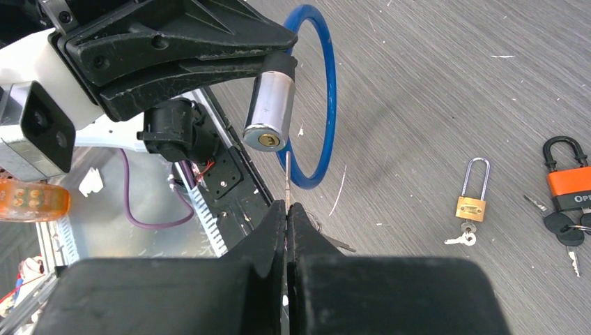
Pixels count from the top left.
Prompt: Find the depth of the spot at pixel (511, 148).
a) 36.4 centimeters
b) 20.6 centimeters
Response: a

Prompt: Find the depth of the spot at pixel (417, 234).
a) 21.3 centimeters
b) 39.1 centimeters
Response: b

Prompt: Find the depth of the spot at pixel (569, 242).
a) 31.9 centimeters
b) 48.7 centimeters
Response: a

